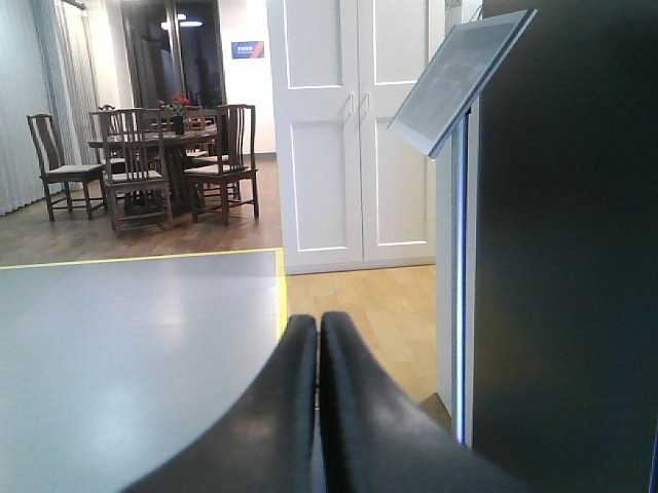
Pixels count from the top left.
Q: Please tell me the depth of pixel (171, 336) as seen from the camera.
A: About 2.20 meters.
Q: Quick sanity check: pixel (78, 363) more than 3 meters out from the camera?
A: No.
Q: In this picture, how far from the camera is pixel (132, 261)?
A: About 3.28 meters.
